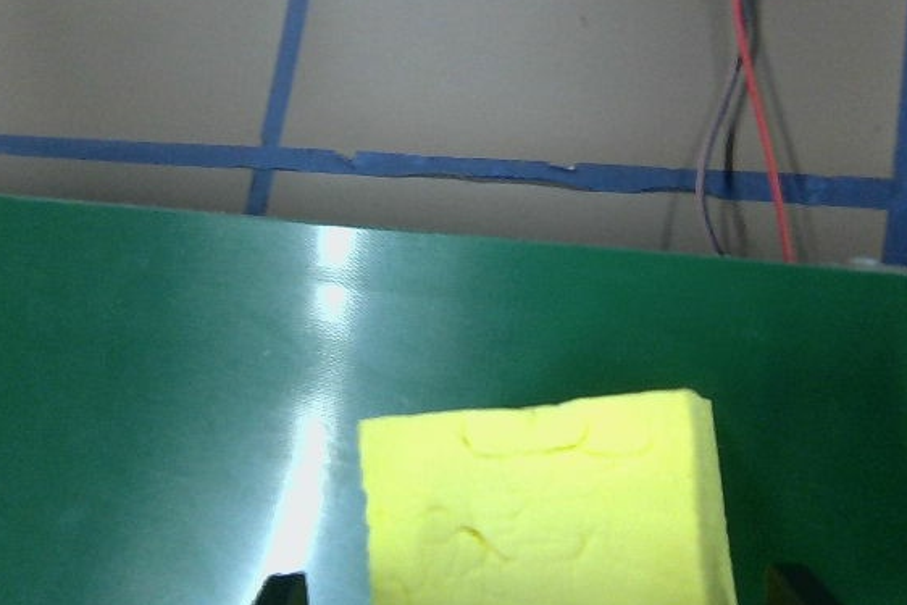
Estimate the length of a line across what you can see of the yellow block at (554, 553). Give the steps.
Physical size ≈ 6.9 cm
Endpoints: (370, 564), (728, 544)
Size in pixels = sqrt((728 - 370)^2 + (564 - 544)^2) = 359 px
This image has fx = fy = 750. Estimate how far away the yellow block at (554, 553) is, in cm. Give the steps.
Distance = focal length * physical size / size in pixels = 750 * 6.9 / 359 = 14.4 cm
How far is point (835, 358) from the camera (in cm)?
16.7
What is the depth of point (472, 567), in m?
0.142
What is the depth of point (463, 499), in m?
0.145
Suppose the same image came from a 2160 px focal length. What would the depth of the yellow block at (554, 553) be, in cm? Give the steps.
Distance = focal length * physical size / size in pixels = 2160 * 6.9 / 359 = 41.5 cm
